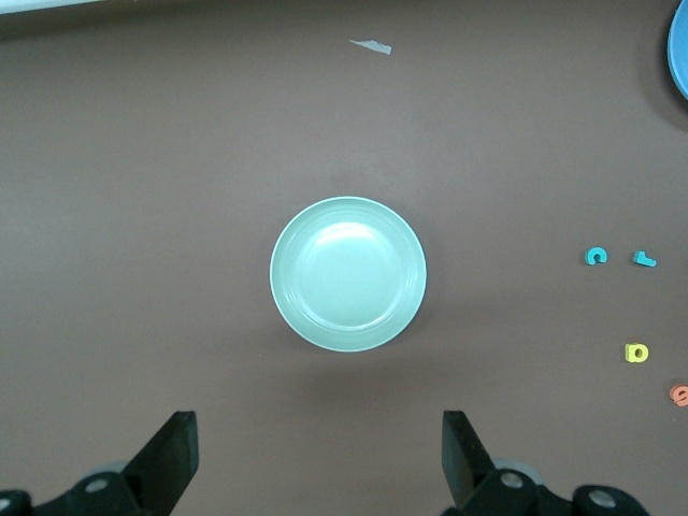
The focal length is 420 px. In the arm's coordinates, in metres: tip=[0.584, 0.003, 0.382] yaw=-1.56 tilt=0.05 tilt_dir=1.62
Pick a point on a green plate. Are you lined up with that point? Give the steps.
Green plate: at (347, 266)
Where the gripper would land: (354, 284)
Offset right in the image ≈ -0.008 m
Offset up in the image ≈ 0.024 m
Image right, in the arm's axes = (cos(yaw), sin(yaw)) = (cos(-1.56), sin(-1.56)) = (0.011, -1.000)
Image up, in the arm's axes = (-sin(yaw), cos(yaw)) = (1.000, 0.011)
Move = offset right × image right + offset up × image up = -0.008 × (0.011, -1.000) + 0.024 × (1.000, 0.011) = (0.024, 0.008) m
Target = tip + move = (0.584, 0.003) + (0.024, 0.008) = (0.608, 0.011) m
Distance to move = √(0.024² + 0.008²) = 0.025 m
Lined up (within 0.02 m)? 0.025 ≥ 0.02, so no
